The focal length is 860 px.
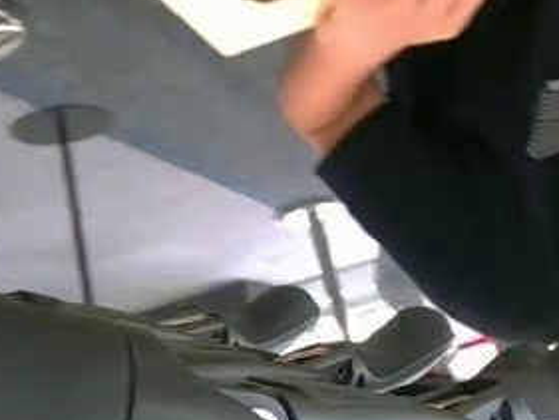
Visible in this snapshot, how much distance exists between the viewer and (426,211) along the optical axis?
2.831 ft

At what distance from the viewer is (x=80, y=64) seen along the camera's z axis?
8.332 ft

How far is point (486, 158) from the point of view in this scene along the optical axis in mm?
871

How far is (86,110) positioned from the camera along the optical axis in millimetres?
2846

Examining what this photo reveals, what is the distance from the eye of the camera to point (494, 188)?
85.8 centimetres
